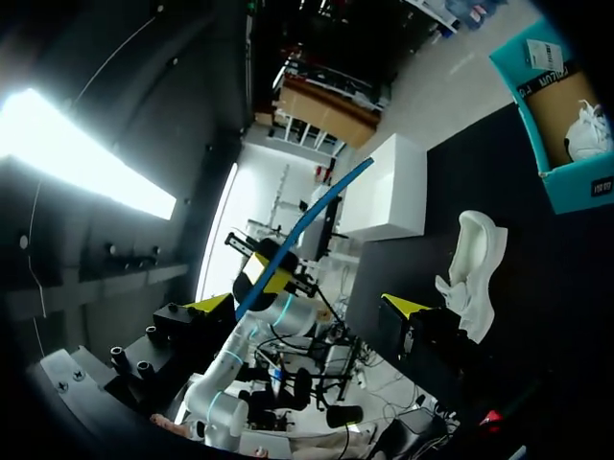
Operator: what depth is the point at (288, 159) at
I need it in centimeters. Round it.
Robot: 501
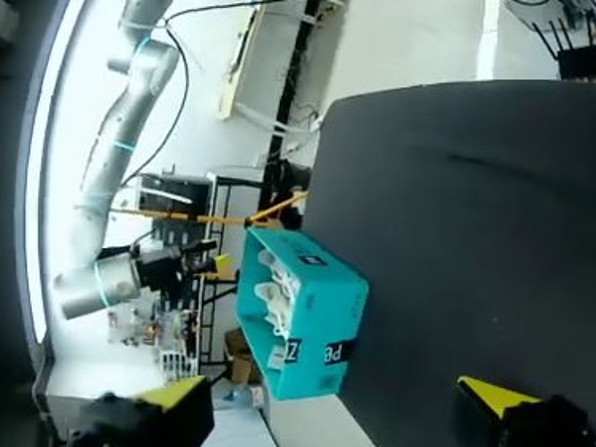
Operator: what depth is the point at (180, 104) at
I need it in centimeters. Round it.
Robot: 298
